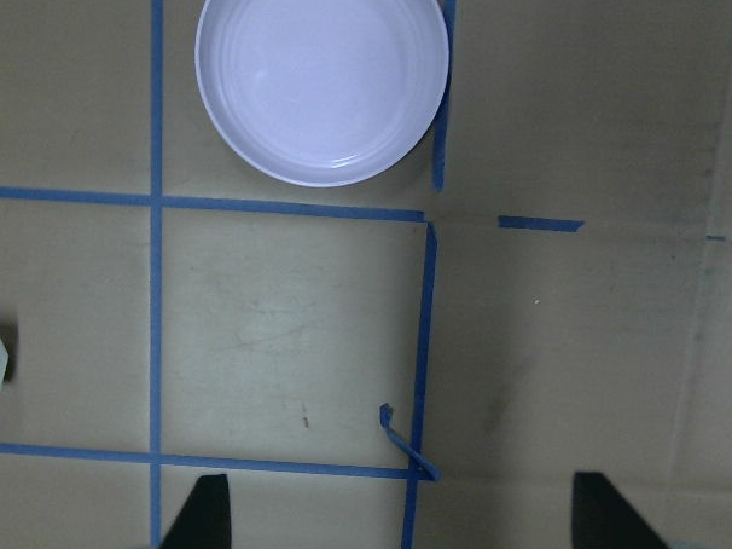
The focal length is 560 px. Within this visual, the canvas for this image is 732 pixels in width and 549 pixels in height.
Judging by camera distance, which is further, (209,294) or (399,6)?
(209,294)

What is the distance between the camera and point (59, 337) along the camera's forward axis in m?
0.506

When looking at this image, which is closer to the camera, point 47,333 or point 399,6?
point 399,6

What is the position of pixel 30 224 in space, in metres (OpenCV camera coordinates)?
(-0.295, -0.044, 0.490)

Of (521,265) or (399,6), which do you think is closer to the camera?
(399,6)

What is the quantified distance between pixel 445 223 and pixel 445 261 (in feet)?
0.112

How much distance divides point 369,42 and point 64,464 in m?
0.474

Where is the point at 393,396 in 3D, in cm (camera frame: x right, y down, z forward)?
(2.5, 11.2, 51.4)

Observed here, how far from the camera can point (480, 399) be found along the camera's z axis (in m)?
0.514

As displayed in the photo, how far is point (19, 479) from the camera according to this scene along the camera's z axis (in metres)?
0.527

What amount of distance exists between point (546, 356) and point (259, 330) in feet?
0.856

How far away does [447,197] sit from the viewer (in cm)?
48.7

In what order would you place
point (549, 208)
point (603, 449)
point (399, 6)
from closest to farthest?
point (399, 6), point (549, 208), point (603, 449)

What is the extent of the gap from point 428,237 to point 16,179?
0.363 m

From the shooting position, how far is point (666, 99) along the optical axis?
474 mm

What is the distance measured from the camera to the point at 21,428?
519mm

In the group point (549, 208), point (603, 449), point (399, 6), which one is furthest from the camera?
point (603, 449)

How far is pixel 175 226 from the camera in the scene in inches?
19.33

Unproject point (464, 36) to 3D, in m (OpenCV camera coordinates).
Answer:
(0.082, -0.197, 0.467)

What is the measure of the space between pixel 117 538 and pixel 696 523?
555mm

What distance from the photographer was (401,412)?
0.516 meters

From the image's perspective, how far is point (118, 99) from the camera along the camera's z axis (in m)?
0.475

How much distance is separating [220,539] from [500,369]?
0.407m
